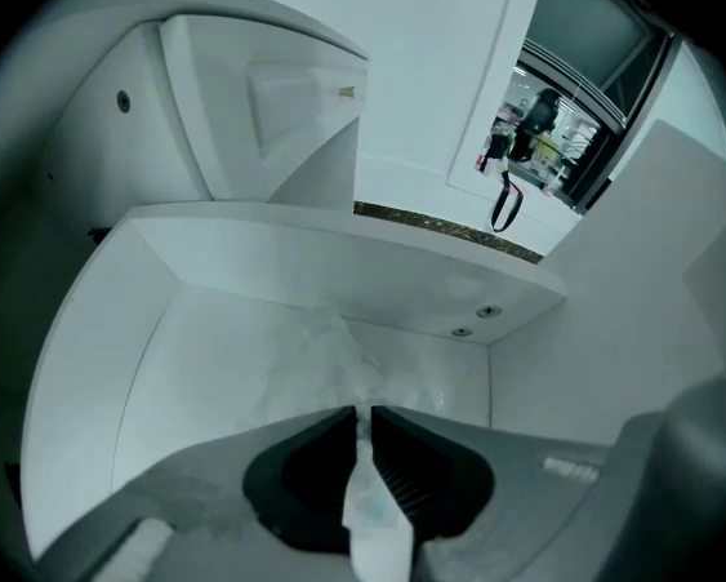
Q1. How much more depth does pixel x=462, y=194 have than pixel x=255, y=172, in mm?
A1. 782 millimetres.

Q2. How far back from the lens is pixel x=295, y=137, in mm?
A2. 175 millimetres.

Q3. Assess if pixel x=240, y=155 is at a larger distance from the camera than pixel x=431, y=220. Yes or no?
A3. No.

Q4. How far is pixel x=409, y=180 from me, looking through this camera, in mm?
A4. 914 millimetres.

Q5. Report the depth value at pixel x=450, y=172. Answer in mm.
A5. 838 millimetres.

